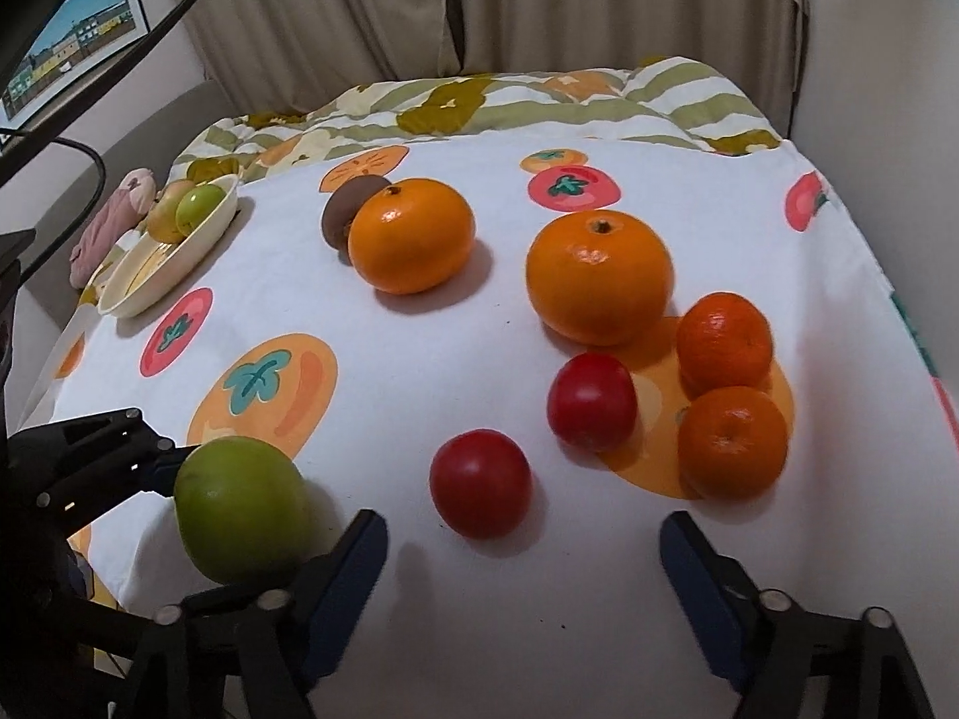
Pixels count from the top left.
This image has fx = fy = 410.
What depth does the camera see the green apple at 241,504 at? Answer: It's about 9.5 cm away.
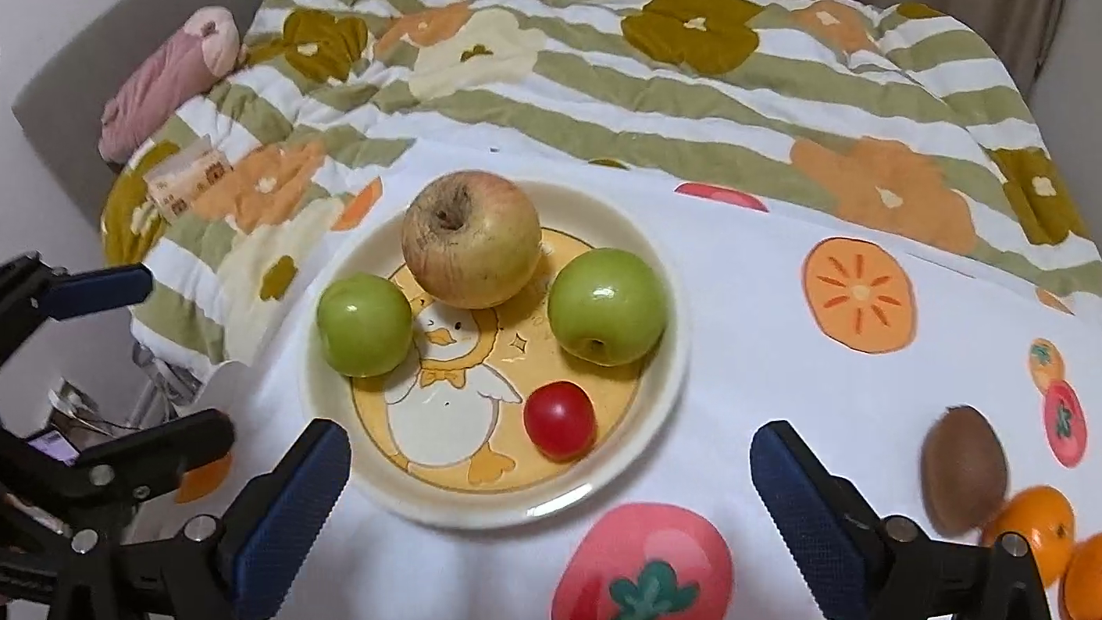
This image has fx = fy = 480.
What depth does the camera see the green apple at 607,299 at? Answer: It's about 20.3 cm away.
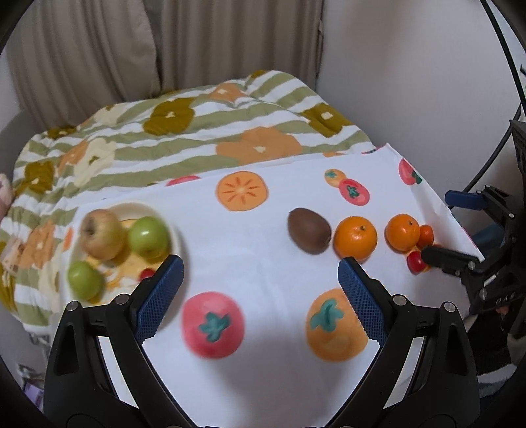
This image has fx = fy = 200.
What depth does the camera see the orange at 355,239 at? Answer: It's about 22.3 cm away.
